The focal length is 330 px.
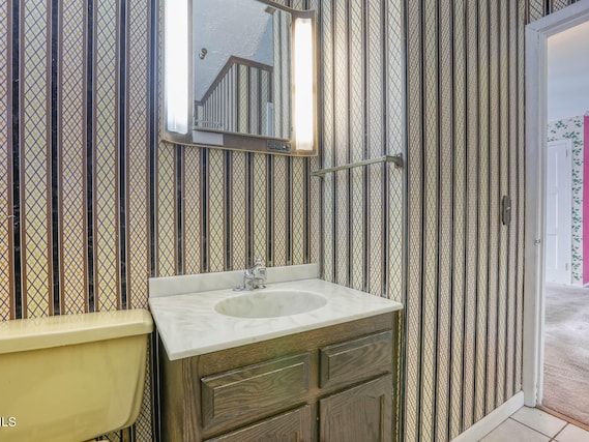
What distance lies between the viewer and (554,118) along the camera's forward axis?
470 centimetres

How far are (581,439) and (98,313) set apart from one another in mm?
2118

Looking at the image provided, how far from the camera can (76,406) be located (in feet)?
3.11

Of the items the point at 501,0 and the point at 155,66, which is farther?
the point at 501,0

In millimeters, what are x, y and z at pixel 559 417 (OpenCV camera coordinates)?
(1324, 982, 1668)

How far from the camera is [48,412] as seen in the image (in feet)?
3.00

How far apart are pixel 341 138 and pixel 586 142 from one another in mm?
4773

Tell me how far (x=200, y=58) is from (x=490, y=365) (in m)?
1.90

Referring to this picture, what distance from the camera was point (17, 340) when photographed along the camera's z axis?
2.87 ft

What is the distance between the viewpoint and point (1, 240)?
103 cm

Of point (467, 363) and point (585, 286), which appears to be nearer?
point (467, 363)

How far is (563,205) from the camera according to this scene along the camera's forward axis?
14.9ft

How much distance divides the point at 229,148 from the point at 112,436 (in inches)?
44.8

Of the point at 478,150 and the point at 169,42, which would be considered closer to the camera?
the point at 169,42

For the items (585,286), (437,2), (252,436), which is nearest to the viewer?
(252,436)

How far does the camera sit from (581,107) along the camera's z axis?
4216mm

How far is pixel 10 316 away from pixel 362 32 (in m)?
1.63

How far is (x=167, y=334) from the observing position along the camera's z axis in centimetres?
87

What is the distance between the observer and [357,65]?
4.56 ft

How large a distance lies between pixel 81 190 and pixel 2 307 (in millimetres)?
429

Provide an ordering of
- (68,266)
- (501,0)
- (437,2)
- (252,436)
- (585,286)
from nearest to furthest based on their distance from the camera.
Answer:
(252,436)
(68,266)
(437,2)
(501,0)
(585,286)

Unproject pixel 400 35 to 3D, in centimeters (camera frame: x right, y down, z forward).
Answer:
(38, -67, 121)

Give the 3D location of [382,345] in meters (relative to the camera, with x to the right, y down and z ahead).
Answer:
(0.30, 0.42, 1.13)
